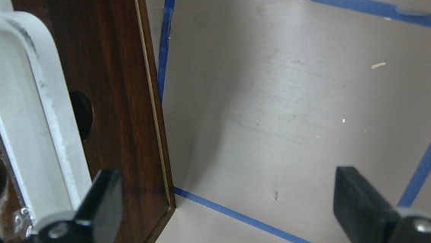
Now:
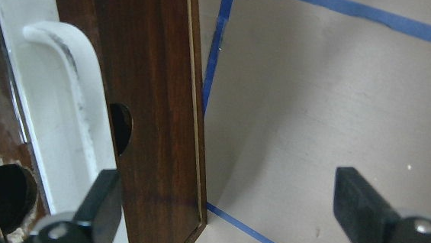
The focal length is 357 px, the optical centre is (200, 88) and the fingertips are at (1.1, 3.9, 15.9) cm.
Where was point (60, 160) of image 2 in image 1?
[27, 142]
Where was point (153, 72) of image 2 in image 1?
[108, 61]
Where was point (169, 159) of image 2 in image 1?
[132, 145]
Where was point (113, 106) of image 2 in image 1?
[72, 94]
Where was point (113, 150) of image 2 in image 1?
[77, 130]
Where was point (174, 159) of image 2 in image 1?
[137, 145]
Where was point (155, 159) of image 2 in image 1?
[119, 145]
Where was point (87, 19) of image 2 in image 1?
[40, 12]
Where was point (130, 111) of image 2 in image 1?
[89, 99]
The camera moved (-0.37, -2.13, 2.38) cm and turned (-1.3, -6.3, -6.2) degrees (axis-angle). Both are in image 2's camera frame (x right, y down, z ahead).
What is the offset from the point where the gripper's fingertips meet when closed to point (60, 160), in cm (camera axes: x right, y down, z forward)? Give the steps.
Match in image 1: (27, 142)
Lens distortion: small
Corrected for the turn = (27, 142) rotated by (1.3, 6.3, 6.2) degrees = (69, 115)
Parallax in y = 115 − 160 = -45 px
Pixels from centre = 115 − 88 = 27 px
Depth = (focal length × move down − pixels from centre × move ahead) / parallax = (357 × (-2.13) − 27 × 2.38) / (-45) = (-760.41 − 64.26) / (-45) = -824.67 / (-45) = 18.3 cm
Right of the camera = (x − centre x) × depth / focal length = (60 − 200) × 18.3 / 357 = -7.2 cm
Down from the camera = (y − centre y) × depth / focal length = (160 − 88) × 18.3 / 357 = 3.7 cm
Offset = (right, down, depth) − fingertips = (-7.2, 3.7, 18.3) − (1.1, 3.9, 15.9) = (-8.3, -0.2, 2.4) cm
Between the fingers? no
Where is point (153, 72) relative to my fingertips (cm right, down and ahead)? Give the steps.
Match in image 1: (108, 61)
Lens distortion: small
Corrected for the turn = (108, 61) rotated by (1.3, 6.3, 6.2) degrees = (152, 46)
Parallax in y = 46 − 72 = -26 px
Pixels from centre = 46 − 88 = -42 px
Depth = (focal length × move down − pixels from centre × move ahead) / parallax = (357 × (-2.13) − (-42) × 2.38) / (-26) = (-760.41 − (-99.96)) / (-26) = -660.45 / (-26) = 25.4 cm
Right of the camera = (x − centre x) × depth / focal length = (153 − 200) × 25.4 / 357 = -3.3 cm
Down from the camera = (y − centre y) × depth / focal length = (72 − 88) × 25.4 / 357 = -1.1 cm
Offset = (right, down, depth) − fingertips = (-3.3, -1.1, 25.4) − (1.1, 3.9, 15.9) = (-4.4, -5.0, 9.5) cm
Between the fingers? no
